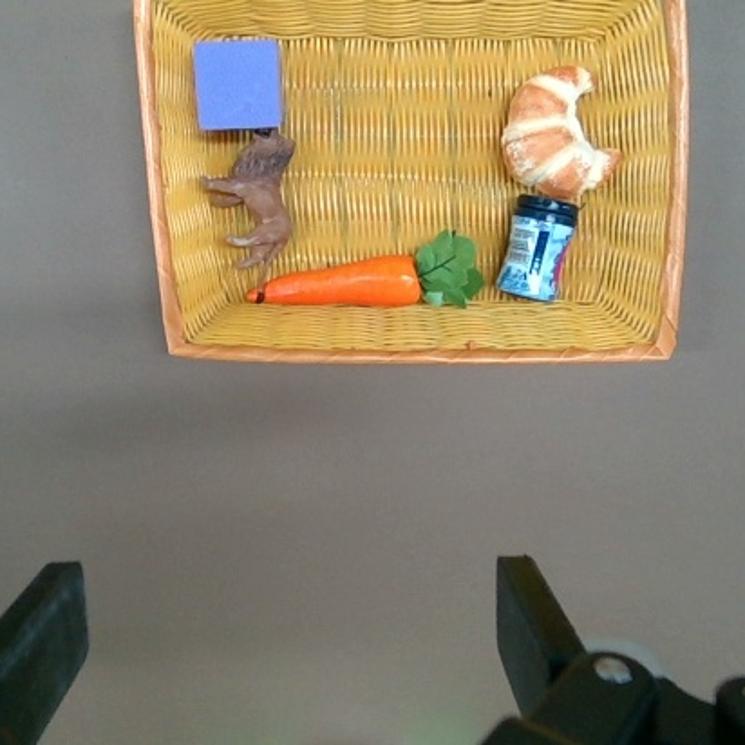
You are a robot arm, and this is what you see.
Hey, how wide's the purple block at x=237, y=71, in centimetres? 6.0 cm
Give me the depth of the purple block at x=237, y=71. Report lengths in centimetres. 49.7 cm
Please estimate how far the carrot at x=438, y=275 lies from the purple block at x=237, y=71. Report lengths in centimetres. 21.5 cm
